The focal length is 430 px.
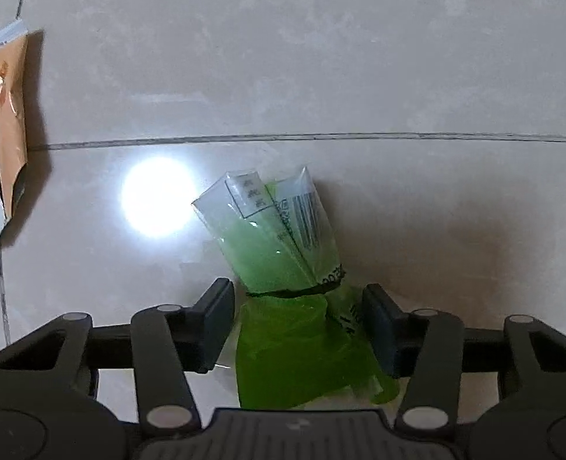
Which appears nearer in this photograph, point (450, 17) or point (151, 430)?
point (151, 430)

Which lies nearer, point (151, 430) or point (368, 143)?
point (151, 430)

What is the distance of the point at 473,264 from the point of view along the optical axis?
0.169 meters

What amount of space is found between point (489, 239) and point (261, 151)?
101mm

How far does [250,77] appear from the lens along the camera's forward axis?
0.551 feet

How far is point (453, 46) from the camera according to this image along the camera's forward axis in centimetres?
16.4

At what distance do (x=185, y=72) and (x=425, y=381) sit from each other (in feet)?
0.491

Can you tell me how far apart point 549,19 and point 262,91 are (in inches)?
5.62

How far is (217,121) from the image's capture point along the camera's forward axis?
16.8cm

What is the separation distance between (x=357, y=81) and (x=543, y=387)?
0.139m

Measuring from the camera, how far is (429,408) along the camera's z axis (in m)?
0.061

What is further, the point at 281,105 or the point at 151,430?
the point at 281,105

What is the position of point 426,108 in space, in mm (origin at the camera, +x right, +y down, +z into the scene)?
(58, -49, 165)

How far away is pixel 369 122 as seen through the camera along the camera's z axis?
0.166 meters

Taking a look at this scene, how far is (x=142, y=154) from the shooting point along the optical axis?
0.550 ft

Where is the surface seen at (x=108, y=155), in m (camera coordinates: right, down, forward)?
(-0.073, -0.030, 0.167)

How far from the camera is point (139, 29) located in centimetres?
16.8
